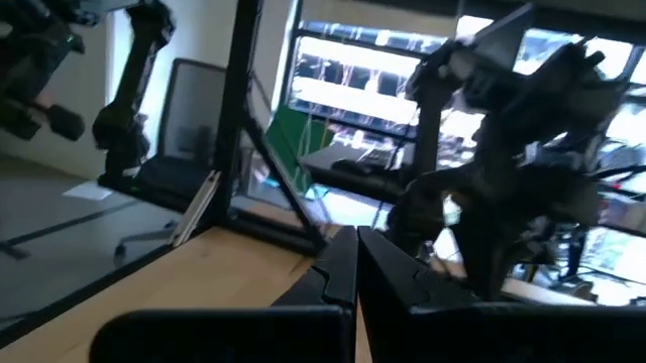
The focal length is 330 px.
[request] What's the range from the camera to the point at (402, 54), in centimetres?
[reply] 299.0 cm.
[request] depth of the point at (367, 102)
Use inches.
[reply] 123.2 in.
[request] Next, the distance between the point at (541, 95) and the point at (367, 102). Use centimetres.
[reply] 294.3 cm.
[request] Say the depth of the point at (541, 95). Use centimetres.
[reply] 27.4 cm.
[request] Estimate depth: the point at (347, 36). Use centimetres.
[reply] 305.1 cm.
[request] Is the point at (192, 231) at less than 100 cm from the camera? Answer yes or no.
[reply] Yes.
